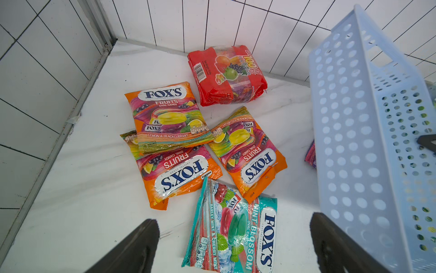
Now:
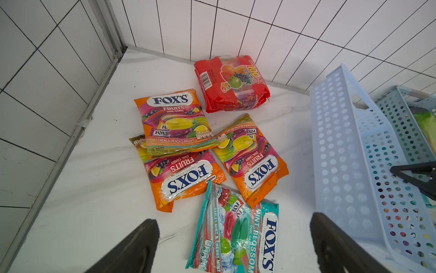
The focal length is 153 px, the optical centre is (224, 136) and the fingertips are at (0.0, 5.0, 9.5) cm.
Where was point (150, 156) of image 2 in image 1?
[142, 153]
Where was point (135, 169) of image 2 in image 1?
[127, 166]
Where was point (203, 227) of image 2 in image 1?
[199, 224]
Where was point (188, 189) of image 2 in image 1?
[183, 186]
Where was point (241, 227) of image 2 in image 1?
[238, 223]
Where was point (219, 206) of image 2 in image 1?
[216, 202]
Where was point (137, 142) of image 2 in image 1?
[129, 138]
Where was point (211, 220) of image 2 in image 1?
[207, 217]
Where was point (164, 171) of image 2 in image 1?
[157, 168]
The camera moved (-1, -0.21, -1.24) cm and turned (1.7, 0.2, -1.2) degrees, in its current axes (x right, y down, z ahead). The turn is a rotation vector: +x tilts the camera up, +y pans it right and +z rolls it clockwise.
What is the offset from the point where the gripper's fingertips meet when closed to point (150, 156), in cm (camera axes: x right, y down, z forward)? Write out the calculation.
Same point in image 1: (142, 153)
Lens distortion: small
Corrected for the turn = (142, 153) rotated by (-1.7, -0.2, 1.2) degrees = (141, 156)
Parallax in x = 141 − 150 = -9 px, too small to triangulate
Depth by eye ≈ 27.2 cm
Right of the camera ≈ -13.2 cm
Down from the camera ≈ 3.3 cm
Offset = (right, down, depth) − fingertips = (-13.2, 3.3, 27.2) − (0.0, 5.0, 9.5) = (-13.2, -1.7, 17.7) cm
If I closed now, would that point be between the fingertips? no
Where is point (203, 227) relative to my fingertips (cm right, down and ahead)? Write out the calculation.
Same point in image 1: (199, 224)
Lens distortion: small
Corrected for the turn = (199, 224) rotated by (-1.7, -0.2, 1.2) degrees = (196, 230)
Parallax in x = 196 − 203 = -7 px, too small to triangulate
Depth by eye ≈ 27.8 cm
Right of the camera ≈ -3.8 cm
Down from the camera ≈ 15.4 cm
Offset = (right, down, depth) − fingertips = (-3.8, 15.4, 27.8) − (0.0, 5.0, 9.5) = (-3.8, 10.4, 18.3) cm
If I closed now, would that point be between the fingertips? no
